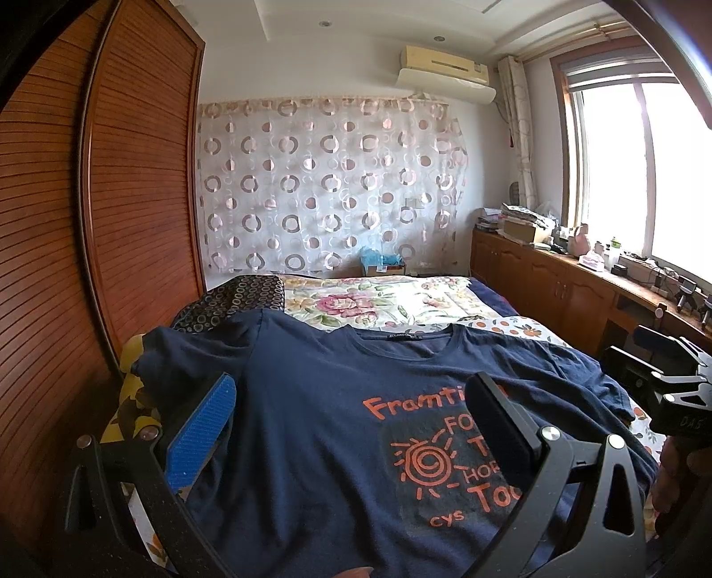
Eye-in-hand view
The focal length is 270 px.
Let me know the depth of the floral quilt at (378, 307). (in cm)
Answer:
That's 118.0 centimetres.
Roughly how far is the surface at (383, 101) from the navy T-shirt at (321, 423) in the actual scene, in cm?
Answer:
My estimate is 216.4 centimetres.
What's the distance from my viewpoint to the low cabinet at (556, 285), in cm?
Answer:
That's 128.3 centimetres.
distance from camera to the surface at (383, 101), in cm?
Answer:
166.1 centimetres.
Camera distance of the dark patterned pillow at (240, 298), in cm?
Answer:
Looks like 43.0 centimetres.
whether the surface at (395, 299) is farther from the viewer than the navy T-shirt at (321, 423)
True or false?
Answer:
True
